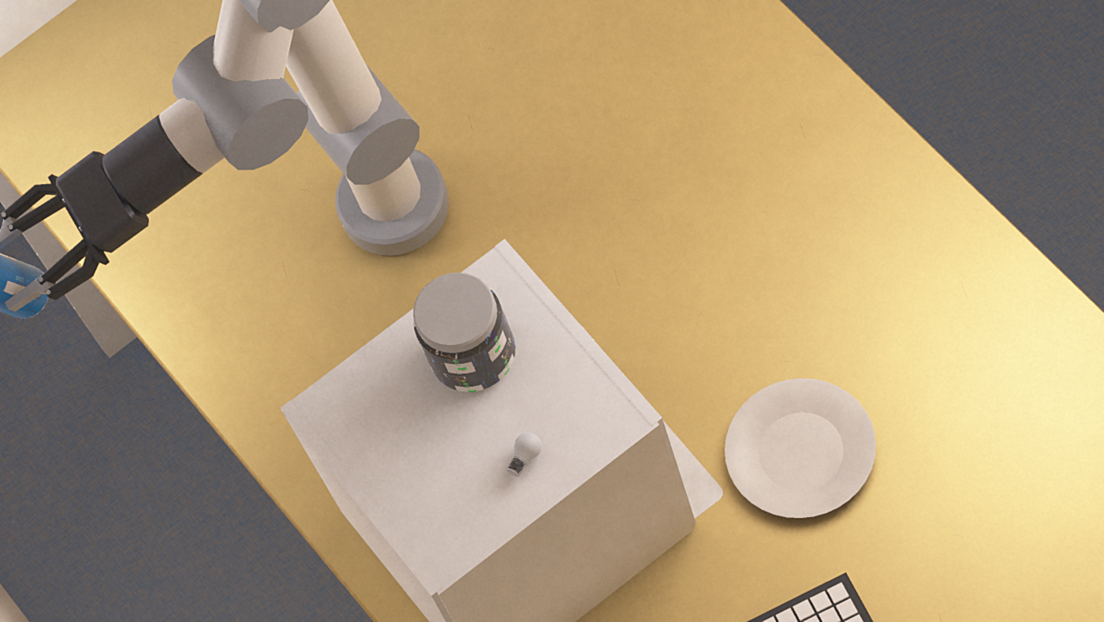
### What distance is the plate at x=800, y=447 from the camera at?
3.16 m

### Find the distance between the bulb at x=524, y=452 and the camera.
2.89 m

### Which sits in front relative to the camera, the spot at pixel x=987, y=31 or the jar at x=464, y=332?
the jar at x=464, y=332

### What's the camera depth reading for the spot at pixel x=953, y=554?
3.09 m

